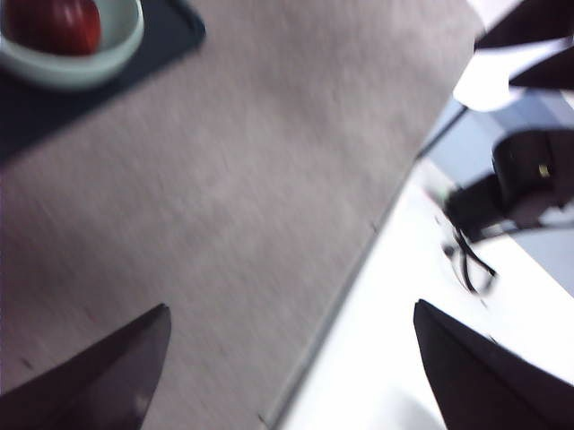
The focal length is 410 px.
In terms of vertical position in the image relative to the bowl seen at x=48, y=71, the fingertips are further down.
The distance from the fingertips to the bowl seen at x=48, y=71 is 26.3 cm.
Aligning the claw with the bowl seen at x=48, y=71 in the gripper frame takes 16.8 cm left and 6.6 cm up.
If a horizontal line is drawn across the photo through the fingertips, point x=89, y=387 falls below it.
